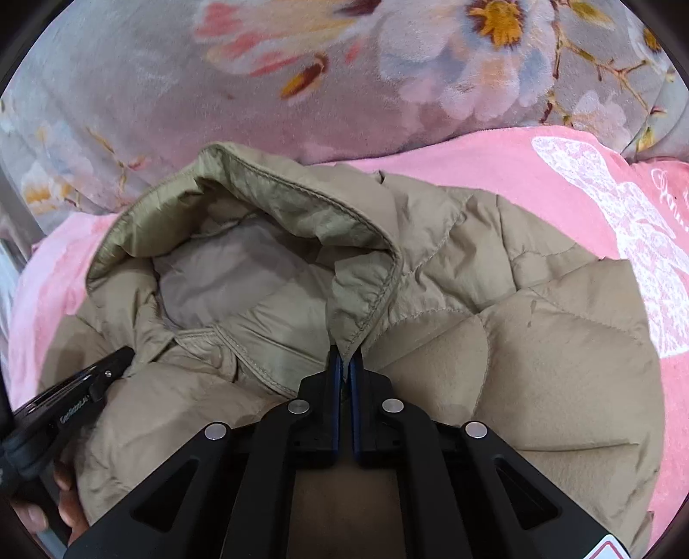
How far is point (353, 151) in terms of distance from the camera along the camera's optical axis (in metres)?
0.273

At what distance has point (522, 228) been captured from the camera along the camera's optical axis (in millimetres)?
107

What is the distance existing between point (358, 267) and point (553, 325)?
0.082 m

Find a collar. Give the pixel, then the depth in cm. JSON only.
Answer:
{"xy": [302, 207], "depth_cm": 11.2}

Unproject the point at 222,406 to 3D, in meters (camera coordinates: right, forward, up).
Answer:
(-0.054, 0.099, -0.051)

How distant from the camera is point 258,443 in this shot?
2.25 inches

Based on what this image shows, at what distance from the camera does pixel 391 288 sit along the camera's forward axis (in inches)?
4.14

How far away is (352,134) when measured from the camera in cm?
24.9

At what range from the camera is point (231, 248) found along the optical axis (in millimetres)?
169

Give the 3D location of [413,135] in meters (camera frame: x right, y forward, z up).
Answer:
(0.074, 0.254, 0.169)

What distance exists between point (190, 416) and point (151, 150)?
325 millimetres

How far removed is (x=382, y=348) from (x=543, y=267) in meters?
0.082

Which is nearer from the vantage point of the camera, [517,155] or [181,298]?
[181,298]

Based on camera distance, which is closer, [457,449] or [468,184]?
[457,449]

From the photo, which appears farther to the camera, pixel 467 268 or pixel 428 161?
pixel 428 161

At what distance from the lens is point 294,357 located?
0.120 metres

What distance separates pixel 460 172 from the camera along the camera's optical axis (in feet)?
0.671

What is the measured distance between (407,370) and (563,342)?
0.192ft
